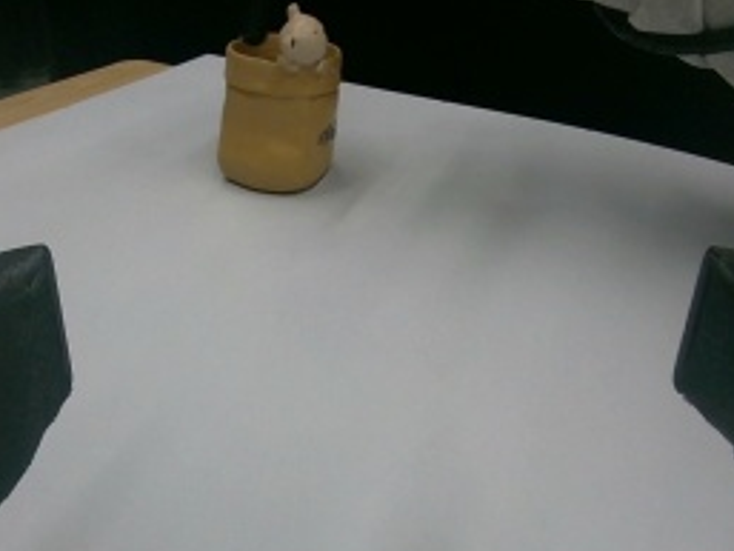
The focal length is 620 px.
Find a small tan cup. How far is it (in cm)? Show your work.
Position in the image: (281, 104)
Edge pixels: (272, 192), (283, 67)
Apparent size = √((283 - 272)² + (192 - 67)²) = 125 px
Real size ≈ 7.4 cm
Distance from the camera = focal length × real size / apparent size = 620 × 7.4 / 125 = 36.7 cm
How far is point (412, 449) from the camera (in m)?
0.23
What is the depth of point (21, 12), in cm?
242.6
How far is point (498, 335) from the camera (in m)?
0.29
